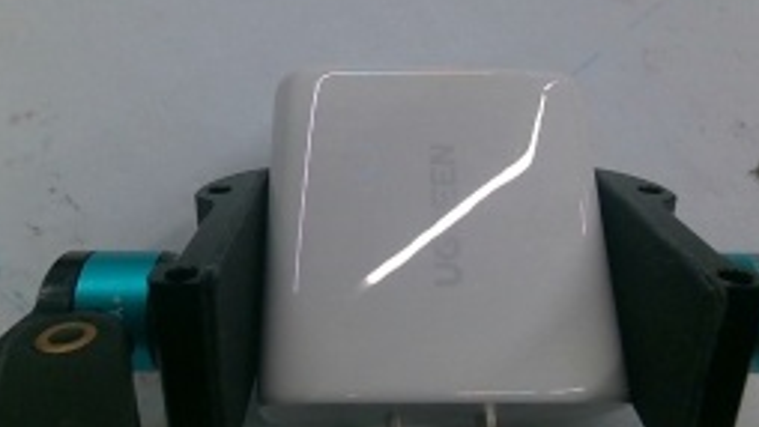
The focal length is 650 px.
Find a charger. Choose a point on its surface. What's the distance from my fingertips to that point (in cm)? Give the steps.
Where the fingertips would meet: at (426, 258), depth ≈ 11.4 cm
Charger: at (443, 318), depth ≈ 7.9 cm
Ahead = object depth - fingertip depth = 7.9 - 11.4 = -3.5 cm
Right of the fingertips ≈ -0.1 cm
Down from the fingertips ≈ 0.5 cm
Total distance = √(ahead² + right² + down²) = √((-3.5)² + (-0.1)² + 0.5²) = 3.5 cm
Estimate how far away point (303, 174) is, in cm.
8.6
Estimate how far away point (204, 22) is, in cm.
13.1
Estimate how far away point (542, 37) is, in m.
0.134
